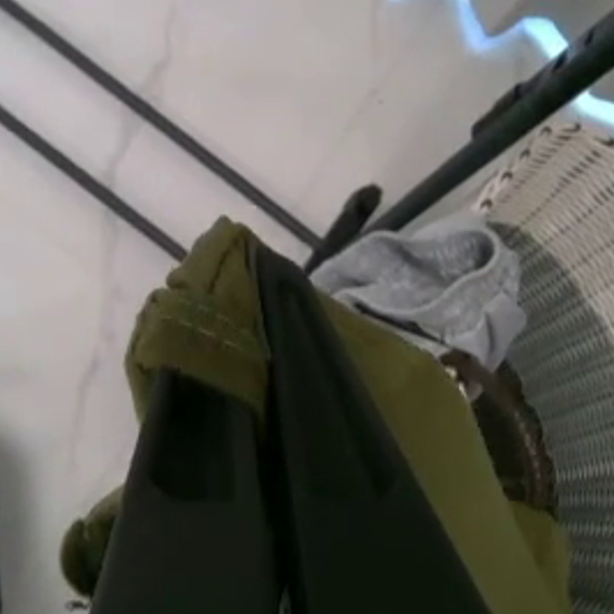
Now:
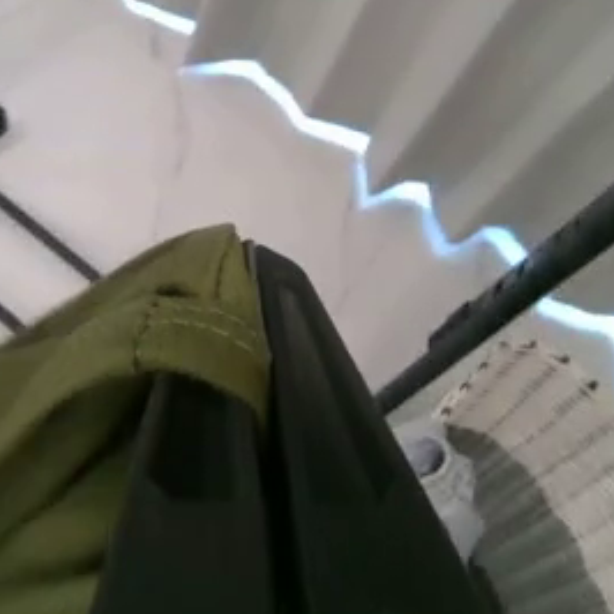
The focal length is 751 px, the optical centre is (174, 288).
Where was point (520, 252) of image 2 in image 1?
[560, 45]
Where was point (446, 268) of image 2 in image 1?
[483, 63]
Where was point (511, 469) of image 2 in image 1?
[543, 262]
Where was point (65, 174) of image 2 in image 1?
out of view
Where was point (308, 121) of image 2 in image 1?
out of view
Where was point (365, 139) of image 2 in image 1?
out of view
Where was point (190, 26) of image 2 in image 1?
out of view
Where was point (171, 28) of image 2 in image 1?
out of view
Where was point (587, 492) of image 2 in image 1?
out of view
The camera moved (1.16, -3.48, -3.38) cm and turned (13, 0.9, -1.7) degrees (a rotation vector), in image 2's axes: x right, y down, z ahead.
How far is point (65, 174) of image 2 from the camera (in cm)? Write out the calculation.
Same point in image 1: out of view, so can't triangulate
Depth by eye ≈ 125.4 cm
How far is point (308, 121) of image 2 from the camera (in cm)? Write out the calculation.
Same point in image 1: out of view, so can't triangulate
Depth by eye ≈ 143.7 cm
